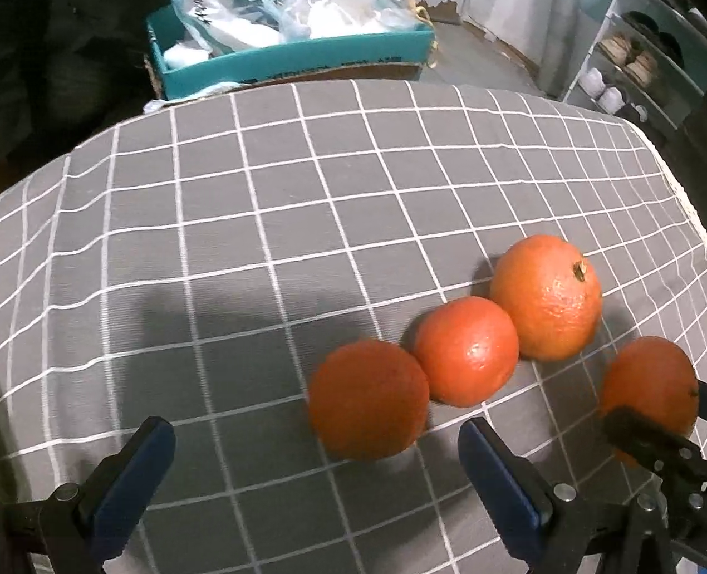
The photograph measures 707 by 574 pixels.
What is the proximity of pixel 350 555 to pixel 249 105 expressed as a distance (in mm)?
252

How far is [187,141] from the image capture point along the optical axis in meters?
0.179

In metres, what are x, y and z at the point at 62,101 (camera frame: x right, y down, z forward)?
(-0.440, -0.317, 0.330)

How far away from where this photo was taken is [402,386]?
109 millimetres

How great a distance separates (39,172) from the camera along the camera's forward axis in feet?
0.503

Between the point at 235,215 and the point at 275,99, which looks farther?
the point at 275,99

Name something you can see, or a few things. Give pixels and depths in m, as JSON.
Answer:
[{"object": "teal bin", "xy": [295, 56], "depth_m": 0.315}, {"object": "biggest", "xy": [548, 298], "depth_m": 0.133}]

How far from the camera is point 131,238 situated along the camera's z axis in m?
0.143

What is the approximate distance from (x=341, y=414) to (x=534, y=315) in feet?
0.312

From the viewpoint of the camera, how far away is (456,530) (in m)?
0.120

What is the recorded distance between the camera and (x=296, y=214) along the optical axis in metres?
0.177

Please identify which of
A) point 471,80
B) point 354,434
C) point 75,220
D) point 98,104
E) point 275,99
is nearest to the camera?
point 354,434

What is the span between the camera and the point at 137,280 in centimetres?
13.5

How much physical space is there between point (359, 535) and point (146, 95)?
811mm

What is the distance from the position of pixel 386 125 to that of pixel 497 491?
0.212 metres

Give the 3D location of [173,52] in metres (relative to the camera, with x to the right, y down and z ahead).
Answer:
(-0.228, -0.330, 0.335)

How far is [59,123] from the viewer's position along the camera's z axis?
0.379 meters

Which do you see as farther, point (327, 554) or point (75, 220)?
point (75, 220)
